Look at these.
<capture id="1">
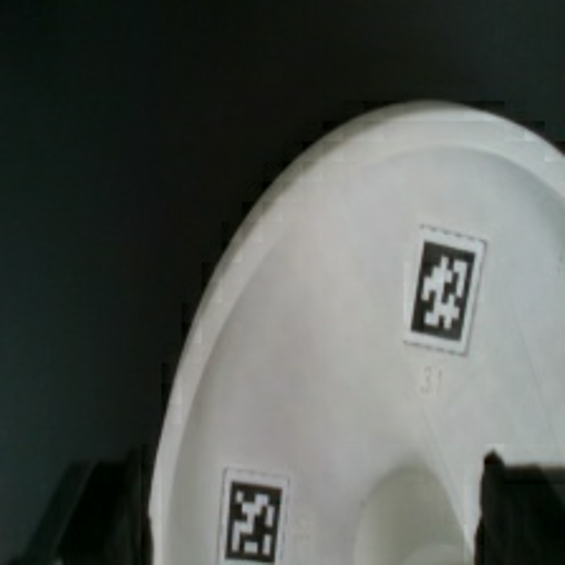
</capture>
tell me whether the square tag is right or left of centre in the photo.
right

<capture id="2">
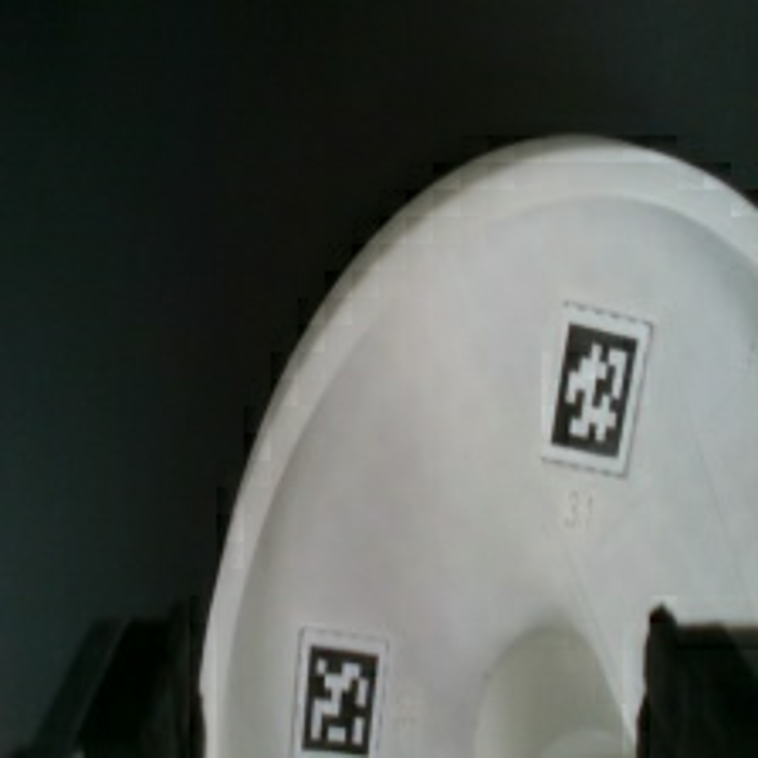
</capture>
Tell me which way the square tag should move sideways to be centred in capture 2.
left

